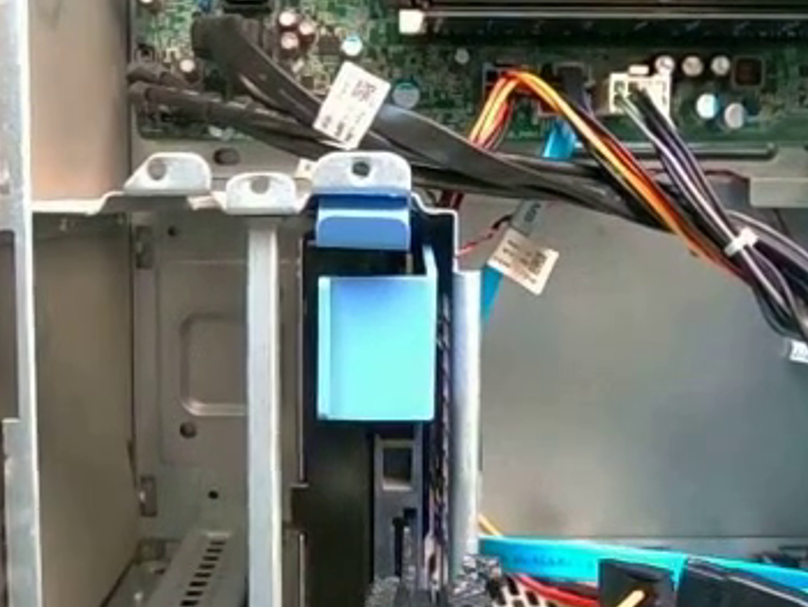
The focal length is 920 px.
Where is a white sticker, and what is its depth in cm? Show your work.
Location: (356, 98)
Edges: (335, 138), (368, 72)
Size in pixels = sqrt((368 - 335)**2 + (138 - 72)**2) = 74 px
True size ~ 2.0 cm
Depth = focal length * true size / size in pixels = 920 * 2.0 / 74 = 24.9 cm
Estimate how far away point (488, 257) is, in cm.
26.7
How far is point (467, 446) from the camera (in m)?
0.177
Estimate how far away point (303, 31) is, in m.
0.291
